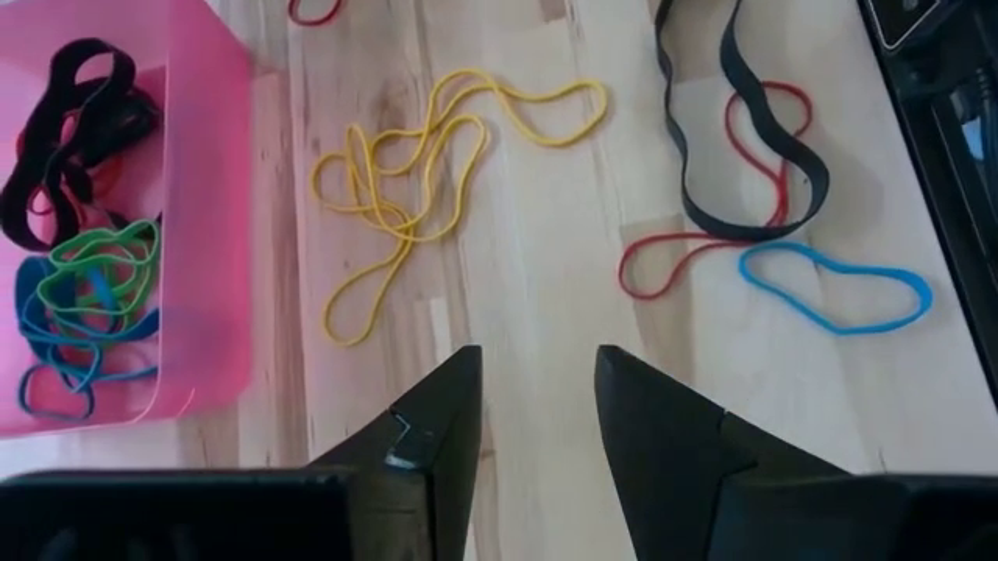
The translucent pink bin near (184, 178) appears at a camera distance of 25.7 cm.
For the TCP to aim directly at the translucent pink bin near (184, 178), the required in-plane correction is 17.4 cm left and 1.9 cm up.
